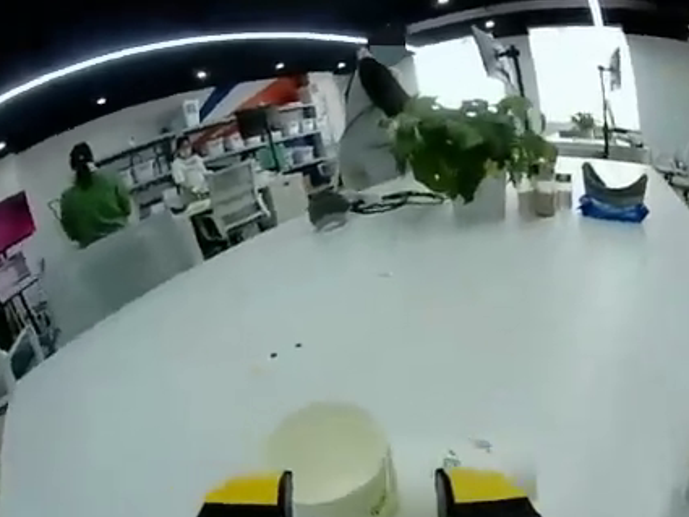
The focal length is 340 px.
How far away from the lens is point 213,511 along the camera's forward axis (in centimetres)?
6.9

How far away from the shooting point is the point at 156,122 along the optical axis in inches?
174.86

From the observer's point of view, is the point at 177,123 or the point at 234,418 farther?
the point at 177,123

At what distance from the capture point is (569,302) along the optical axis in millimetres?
367

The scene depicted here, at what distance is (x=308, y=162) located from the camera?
5.900 meters

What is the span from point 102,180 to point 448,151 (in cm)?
201.0

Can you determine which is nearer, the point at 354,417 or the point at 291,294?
the point at 354,417

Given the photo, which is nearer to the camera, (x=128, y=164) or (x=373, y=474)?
(x=373, y=474)

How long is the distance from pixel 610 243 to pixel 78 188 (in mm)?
2377

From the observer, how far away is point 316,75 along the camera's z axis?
5.859 m

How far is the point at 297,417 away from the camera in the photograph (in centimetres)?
19.0

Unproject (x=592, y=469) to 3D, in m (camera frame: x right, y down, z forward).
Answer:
(0.181, 0.146, 0.164)

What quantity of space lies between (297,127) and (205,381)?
589.1cm

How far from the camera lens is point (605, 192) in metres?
0.597

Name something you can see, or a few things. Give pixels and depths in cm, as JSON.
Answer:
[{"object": "white table", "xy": [517, 311], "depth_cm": 37.7}]

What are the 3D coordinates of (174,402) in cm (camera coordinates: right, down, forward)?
(-21.2, 16.8, 35.6)

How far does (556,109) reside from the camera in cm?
433.4

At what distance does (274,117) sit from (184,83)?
6.937 ft
